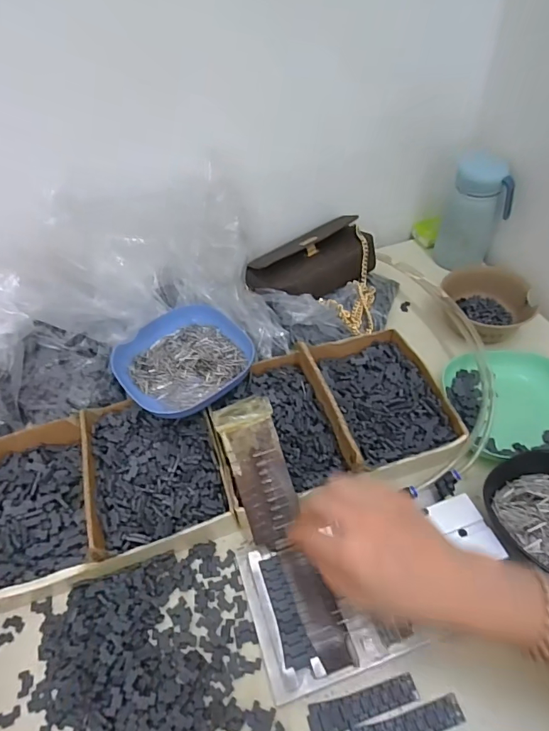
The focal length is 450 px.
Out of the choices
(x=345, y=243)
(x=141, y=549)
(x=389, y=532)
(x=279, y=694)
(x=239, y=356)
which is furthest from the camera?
(x=345, y=243)

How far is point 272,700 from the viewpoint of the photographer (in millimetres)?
348

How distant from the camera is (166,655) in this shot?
1.205 feet

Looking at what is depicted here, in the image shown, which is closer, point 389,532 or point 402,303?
point 389,532

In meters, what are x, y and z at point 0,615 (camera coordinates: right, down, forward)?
(-0.245, 0.223, 0.397)

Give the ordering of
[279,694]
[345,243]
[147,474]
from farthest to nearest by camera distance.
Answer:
[345,243]
[147,474]
[279,694]

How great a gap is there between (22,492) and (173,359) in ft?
0.668

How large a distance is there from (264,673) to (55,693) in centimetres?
16.9

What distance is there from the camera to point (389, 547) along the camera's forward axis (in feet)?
0.938

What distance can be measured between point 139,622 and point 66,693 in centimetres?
6.9

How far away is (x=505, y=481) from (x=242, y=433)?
0.254 metres

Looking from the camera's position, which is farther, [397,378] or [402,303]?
[402,303]

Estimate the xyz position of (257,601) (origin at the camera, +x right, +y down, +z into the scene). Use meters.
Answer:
(-0.014, 0.202, 0.382)

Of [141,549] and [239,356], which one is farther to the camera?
[239,356]

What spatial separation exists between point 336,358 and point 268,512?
21.0 cm

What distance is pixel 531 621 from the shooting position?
27.2cm

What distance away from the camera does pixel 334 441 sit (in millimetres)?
459

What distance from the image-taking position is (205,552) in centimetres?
42.5

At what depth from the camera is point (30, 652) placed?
376 millimetres

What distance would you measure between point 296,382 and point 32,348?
0.316m

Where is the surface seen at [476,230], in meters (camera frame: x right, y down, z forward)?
(0.273, -0.182, 0.608)

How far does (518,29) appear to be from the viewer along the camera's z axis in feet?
1.891

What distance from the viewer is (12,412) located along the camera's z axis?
1.680ft
